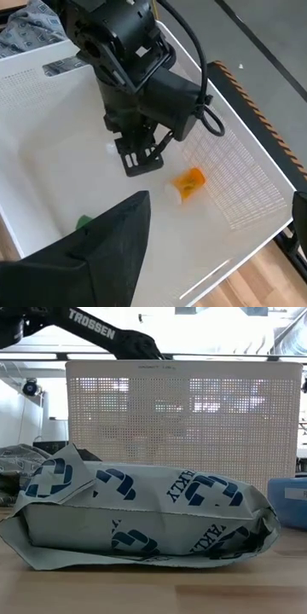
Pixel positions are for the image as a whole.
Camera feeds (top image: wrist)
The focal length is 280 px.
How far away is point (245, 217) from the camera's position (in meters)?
0.458

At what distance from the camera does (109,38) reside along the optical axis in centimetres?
26.4

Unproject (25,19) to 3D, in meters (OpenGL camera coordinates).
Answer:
(-0.244, 0.260, -0.581)

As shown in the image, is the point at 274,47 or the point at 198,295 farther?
the point at 274,47

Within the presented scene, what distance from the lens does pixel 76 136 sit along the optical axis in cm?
57.4

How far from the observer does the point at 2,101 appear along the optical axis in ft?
1.388

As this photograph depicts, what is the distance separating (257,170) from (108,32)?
10.27 inches

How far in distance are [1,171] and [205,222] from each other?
0.339m

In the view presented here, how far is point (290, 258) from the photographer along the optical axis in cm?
49.5

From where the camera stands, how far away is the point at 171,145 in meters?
0.583

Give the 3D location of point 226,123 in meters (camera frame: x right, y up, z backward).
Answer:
(0.109, 0.045, -0.399)

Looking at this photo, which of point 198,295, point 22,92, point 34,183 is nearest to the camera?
point 198,295

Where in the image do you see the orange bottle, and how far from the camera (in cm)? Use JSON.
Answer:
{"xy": [190, 184], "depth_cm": 52.4}

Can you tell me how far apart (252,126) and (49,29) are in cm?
133.7

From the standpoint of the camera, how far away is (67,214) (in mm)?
513

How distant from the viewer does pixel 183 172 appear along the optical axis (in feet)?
1.841

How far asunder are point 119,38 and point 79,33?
44mm

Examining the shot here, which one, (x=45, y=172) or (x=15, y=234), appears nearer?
(x=15, y=234)
